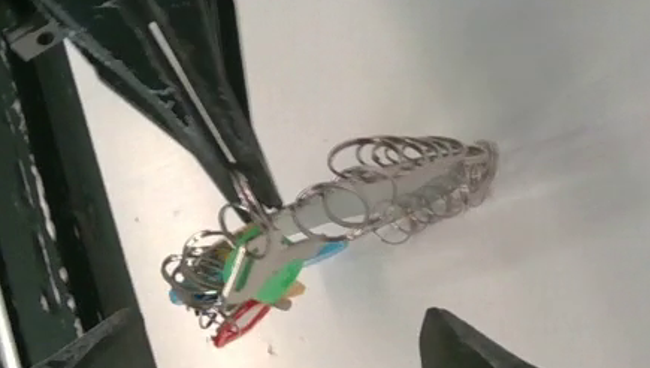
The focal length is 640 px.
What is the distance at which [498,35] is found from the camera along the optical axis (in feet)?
1.124

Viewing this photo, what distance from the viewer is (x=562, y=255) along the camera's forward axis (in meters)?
0.320

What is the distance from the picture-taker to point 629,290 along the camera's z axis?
1.020 feet

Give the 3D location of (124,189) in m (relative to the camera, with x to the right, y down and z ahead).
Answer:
(-0.119, 0.003, 0.377)

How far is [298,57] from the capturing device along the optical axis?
36.5 cm

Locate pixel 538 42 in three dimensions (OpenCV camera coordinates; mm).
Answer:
(107, -70, 338)

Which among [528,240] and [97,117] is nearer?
[528,240]

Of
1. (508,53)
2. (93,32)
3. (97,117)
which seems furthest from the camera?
(97,117)

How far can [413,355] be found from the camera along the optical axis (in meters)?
0.328

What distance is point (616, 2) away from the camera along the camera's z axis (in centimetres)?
33.2

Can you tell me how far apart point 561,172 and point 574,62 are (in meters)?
0.055

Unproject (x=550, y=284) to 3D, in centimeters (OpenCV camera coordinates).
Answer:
(11.1, 5.0, 31.9)

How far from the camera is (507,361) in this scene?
10.9cm

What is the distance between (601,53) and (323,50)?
0.462ft

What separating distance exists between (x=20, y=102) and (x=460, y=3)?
270 mm

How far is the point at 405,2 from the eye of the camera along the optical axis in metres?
0.356

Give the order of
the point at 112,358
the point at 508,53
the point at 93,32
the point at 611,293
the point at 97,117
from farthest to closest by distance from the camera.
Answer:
1. the point at 97,117
2. the point at 508,53
3. the point at 611,293
4. the point at 93,32
5. the point at 112,358

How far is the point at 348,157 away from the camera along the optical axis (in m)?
0.350

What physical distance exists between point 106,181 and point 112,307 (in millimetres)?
76

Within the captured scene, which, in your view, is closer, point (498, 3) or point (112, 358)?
point (112, 358)

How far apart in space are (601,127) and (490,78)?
5.9cm

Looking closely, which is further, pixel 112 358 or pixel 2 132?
pixel 2 132

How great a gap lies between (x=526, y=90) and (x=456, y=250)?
88mm
